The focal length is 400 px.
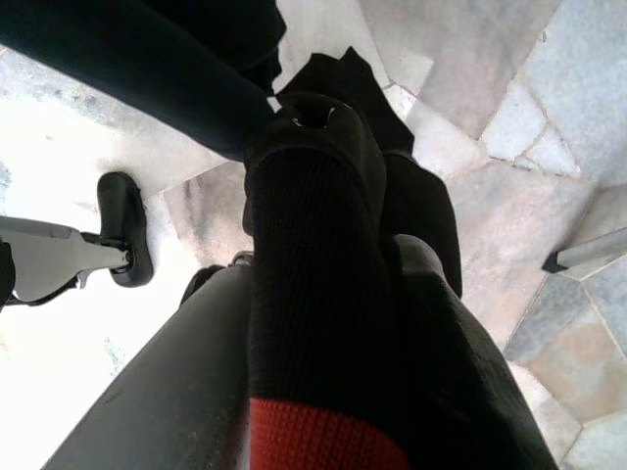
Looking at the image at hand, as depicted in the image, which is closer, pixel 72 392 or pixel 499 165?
pixel 499 165

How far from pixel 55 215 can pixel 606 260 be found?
2.959 ft

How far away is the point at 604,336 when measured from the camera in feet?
2.150

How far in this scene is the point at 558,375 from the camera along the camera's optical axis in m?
0.679

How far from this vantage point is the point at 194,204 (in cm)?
63.4

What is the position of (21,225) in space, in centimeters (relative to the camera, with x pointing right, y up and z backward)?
(-28.9, 0.3, -39.4)

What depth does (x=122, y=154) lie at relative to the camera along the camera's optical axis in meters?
0.625

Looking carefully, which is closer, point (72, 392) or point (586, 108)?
point (586, 108)

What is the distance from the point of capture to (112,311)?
2.261ft

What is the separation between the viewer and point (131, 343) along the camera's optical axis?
701 millimetres

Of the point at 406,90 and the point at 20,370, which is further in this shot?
the point at 20,370

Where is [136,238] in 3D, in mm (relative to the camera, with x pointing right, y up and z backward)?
(-271, -15, -613)

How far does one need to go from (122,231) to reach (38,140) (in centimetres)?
21.4

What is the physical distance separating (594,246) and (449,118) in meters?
0.271

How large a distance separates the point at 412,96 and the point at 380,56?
0.250 feet

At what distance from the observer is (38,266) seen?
401mm

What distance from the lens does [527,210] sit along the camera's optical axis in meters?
0.624

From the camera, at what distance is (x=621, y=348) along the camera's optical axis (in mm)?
658

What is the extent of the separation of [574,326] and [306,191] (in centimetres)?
75.3

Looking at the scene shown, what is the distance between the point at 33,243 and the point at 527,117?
664 millimetres

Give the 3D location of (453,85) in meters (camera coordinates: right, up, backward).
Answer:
(0.211, 0.214, -0.595)
